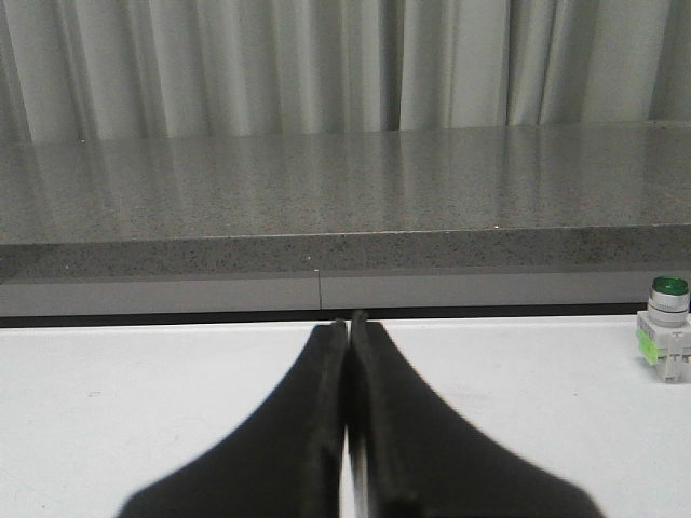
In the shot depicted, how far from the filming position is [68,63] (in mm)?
1102

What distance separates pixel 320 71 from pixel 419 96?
209 millimetres

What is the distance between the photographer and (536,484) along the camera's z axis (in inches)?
2.43

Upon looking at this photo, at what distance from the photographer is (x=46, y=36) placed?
1.070 m

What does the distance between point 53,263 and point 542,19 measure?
930mm

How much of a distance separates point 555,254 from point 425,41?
679 mm

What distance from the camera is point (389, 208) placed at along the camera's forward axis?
585 mm

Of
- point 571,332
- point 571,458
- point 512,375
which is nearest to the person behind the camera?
point 571,458

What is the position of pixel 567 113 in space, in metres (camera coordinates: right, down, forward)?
(0.465, -0.255, 1.122)

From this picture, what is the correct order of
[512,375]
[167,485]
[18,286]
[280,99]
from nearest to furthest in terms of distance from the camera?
[167,485] → [512,375] → [18,286] → [280,99]

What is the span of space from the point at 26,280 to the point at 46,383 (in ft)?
0.430

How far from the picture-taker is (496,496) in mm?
59

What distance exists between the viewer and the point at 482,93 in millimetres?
1069

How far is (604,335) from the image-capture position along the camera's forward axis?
0.497 metres

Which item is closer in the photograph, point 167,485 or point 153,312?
point 167,485

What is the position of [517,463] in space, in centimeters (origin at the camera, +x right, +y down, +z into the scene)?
(2.1, 2.8, 6.6)

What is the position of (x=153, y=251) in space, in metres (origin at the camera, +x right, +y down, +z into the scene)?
(-0.191, 0.017, 0.527)

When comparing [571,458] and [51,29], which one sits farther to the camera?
[51,29]

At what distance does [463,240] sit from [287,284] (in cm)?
18.2

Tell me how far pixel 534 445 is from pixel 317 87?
34.04 inches

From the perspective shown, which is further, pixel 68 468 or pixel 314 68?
pixel 314 68

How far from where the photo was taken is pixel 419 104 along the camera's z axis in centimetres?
109.7

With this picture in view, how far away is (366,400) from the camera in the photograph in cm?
8.9
